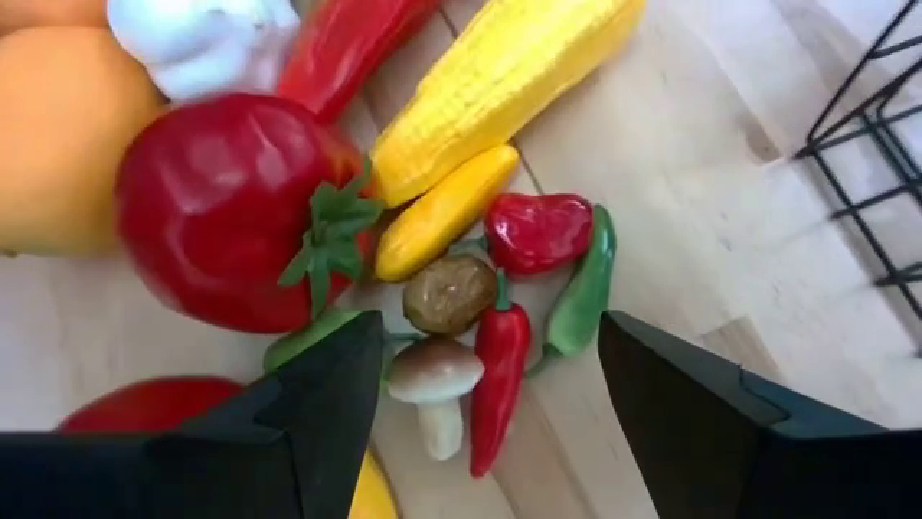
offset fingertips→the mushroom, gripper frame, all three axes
1.8 centimeters left, 2.4 centimeters down, 1.5 centimeters forward
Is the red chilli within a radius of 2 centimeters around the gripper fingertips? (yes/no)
No
